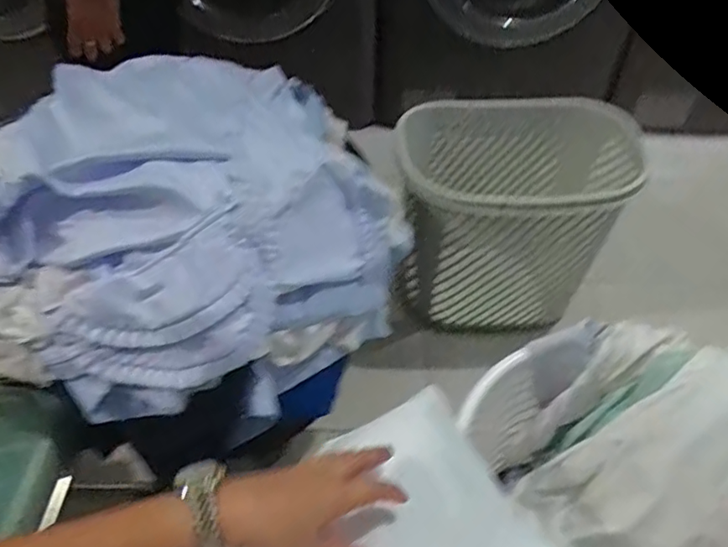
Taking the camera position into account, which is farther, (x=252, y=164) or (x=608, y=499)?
(x=608, y=499)

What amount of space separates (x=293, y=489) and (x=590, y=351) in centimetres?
54.0

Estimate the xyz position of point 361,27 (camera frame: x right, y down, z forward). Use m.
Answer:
(-0.008, -0.677, 1.569)

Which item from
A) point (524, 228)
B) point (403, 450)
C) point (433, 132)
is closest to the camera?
point (403, 450)

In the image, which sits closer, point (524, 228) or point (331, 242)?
point (331, 242)

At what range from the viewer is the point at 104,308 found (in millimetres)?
588

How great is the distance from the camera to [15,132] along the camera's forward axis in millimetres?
682

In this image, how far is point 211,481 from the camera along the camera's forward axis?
0.39 meters

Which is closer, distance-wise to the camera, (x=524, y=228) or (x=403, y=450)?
(x=403, y=450)

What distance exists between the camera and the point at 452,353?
1272mm

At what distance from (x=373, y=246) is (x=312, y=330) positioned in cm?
13.5

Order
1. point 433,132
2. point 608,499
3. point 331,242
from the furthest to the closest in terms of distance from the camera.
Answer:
point 433,132 → point 608,499 → point 331,242

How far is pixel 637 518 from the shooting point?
0.78 m

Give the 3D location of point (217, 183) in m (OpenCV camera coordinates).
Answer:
(-0.162, -0.100, 0.632)

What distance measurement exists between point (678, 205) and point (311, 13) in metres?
1.10

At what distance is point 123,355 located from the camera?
0.61m

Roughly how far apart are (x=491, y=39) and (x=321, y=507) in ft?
4.54

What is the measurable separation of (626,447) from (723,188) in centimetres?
102.5

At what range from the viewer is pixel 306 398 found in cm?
76.4

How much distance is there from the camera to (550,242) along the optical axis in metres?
1.05

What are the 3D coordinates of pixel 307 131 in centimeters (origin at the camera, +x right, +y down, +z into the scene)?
(-7.8, -19.5, 78.2)

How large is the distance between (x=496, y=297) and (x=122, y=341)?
786mm

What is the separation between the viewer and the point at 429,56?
5.273 feet
